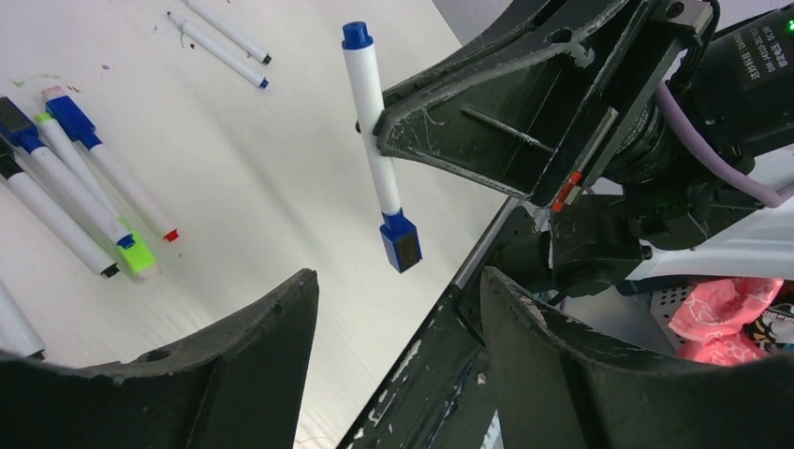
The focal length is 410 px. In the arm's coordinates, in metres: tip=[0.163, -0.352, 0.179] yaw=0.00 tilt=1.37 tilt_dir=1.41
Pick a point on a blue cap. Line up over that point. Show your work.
Blue cap: at (357, 41)
Spot straight below the gripper: (247, 339)
Error right in the picture ≈ -0.043 m (measured in the arm's xy plane; from this camera angle, the point appears right of the landing spot)
Error up in the picture ≈ 0.055 m
Picture right, in the arm's axes = (cos(yaw), sin(yaw)) = (cos(0.00), sin(0.00)) = (1.000, 0.000)
Picture up, in the arm's axes = (-sin(yaw), cos(yaw)) = (0.000, 1.000)
Move = error right * picture right + error up * picture up = -0.043 * (1.000, 0.000) + 0.055 * (0.000, 1.000) = (-0.043, 0.055) m
Goal = tip + move = (0.163, -0.352) + (-0.043, 0.055) = (0.120, -0.297) m
Length of the move = sqrt((-0.043)^2 + 0.055^2) = 0.070 m
Already lined up (within 0.02 m)? 0.070 >= 0.02, so no
